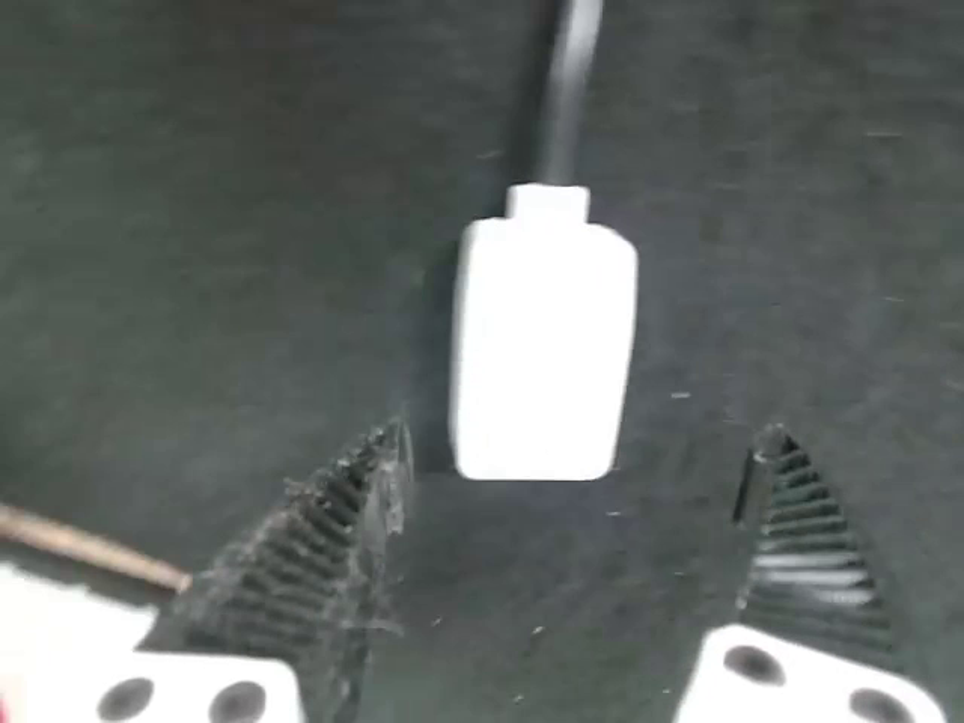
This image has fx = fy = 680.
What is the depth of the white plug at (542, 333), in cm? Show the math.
Physical size: about 5.6 cm
Edge pixels: (536, 479), (550, 186)
Size in the image = sqrt((550 - 536)^2 + (479 - 186)^2) = 293 px
Distance from the camera = focal length * physical size / size in the image = 680 * 5.6 / 293 = 13.0 cm
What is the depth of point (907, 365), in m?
0.160
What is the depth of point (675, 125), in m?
0.133
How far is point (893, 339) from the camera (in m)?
0.157
